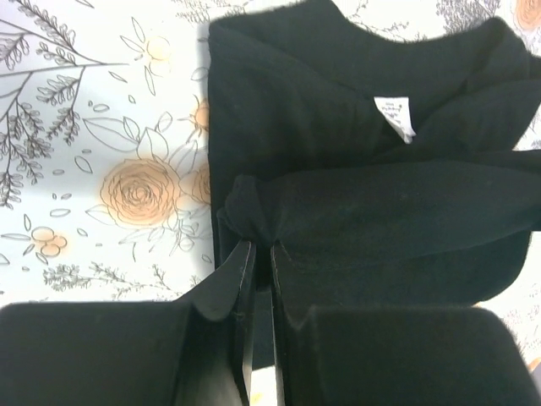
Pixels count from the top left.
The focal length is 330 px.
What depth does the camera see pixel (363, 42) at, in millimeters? The depth of pixel (363, 42) is 185 millimeters.
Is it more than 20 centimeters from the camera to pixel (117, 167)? no
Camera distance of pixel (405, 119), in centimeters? Pixel (405, 119) has a depth from the camera of 21.2 centimeters.
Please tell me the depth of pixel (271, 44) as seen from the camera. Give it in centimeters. The distance between the lens and pixel (271, 44) is 16.5 centimeters.
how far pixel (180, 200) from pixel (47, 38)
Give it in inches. The actual distance between pixel (180, 200) and pixel (47, 38) is close to 3.6 inches.
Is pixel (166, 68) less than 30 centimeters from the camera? yes
